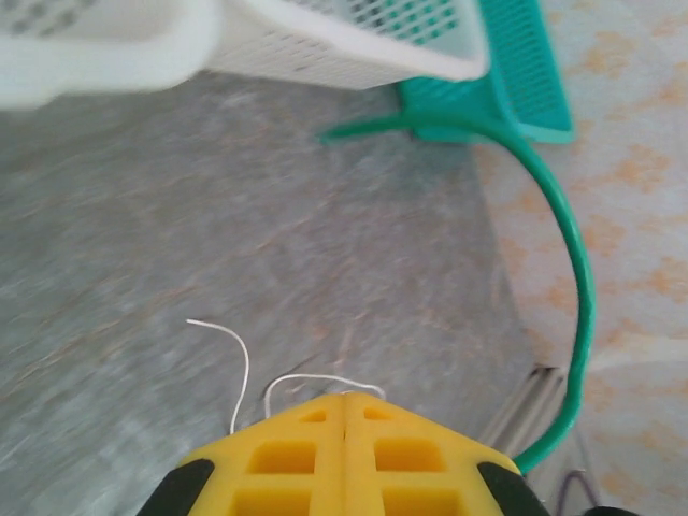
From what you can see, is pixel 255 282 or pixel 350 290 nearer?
pixel 255 282

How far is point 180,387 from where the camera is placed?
21.2cm

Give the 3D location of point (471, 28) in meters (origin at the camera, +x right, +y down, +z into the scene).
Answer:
(0.104, -0.180, 0.327)

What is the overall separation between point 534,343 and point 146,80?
0.64 m

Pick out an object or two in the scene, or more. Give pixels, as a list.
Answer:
- white cable (318,376)
- teal-green strand (584,301)

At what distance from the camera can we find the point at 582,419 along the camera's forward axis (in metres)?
0.61

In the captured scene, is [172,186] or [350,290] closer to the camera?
[172,186]

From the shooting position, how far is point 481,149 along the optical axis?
2.036 feet

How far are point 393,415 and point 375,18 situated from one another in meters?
0.37

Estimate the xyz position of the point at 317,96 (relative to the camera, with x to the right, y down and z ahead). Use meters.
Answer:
(-0.017, -0.131, 0.338)

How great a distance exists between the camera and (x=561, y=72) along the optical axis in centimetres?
53.9

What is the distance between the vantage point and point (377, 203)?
0.37m

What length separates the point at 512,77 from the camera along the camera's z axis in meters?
0.55

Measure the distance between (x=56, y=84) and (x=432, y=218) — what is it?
37.0 cm

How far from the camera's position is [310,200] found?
1.010ft

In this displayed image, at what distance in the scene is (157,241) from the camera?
0.22 metres

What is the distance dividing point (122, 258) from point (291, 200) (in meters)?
0.12

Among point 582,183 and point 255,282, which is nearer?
point 255,282
